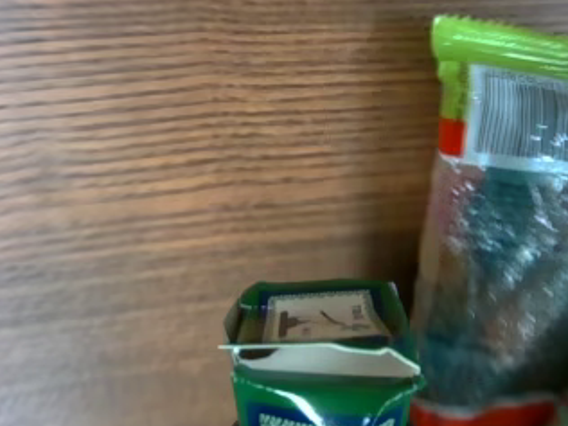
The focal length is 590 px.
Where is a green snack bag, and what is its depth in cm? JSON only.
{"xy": [326, 369], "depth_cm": 6.9}
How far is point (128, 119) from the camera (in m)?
0.135
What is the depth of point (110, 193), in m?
0.140
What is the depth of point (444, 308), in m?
0.144
